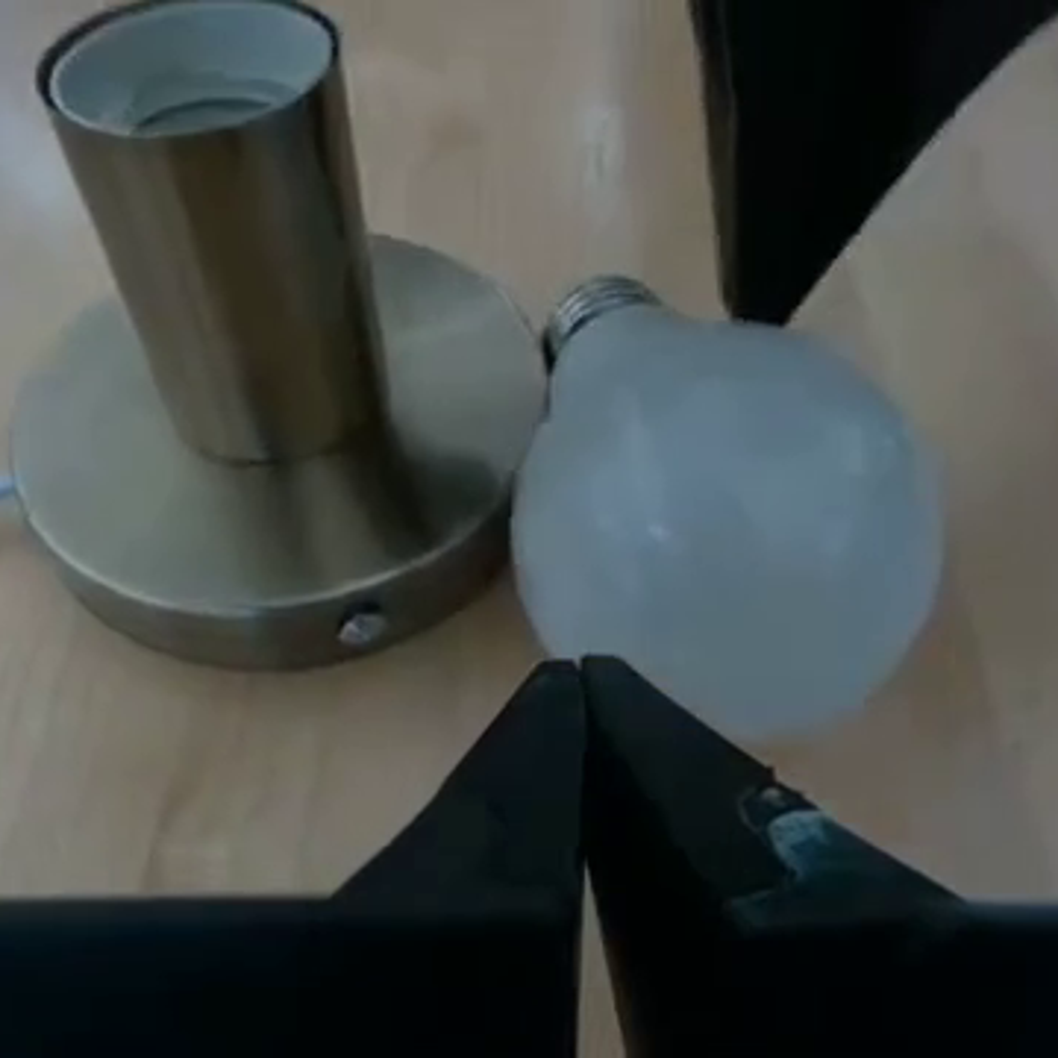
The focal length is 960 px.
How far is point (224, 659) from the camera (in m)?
0.161
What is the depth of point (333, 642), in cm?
16.0
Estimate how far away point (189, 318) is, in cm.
13.6
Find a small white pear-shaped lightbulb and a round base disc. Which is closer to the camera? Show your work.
Small white pear-shaped lightbulb: at (724, 515), depth ~ 12.2 cm
Round base disc: at (254, 562), depth ~ 15.8 cm
Compare the depths: 12.2 < 15.8
Closer: small white pear-shaped lightbulb
